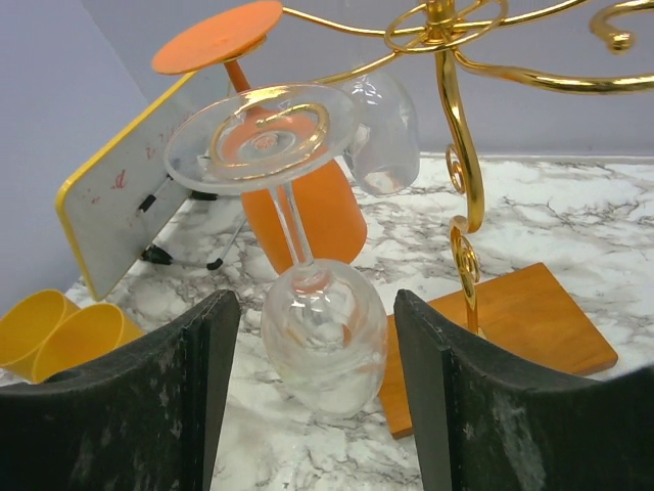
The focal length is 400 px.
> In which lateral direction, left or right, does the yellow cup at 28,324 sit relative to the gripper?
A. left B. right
A.
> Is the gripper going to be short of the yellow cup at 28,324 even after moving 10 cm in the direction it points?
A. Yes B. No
A.
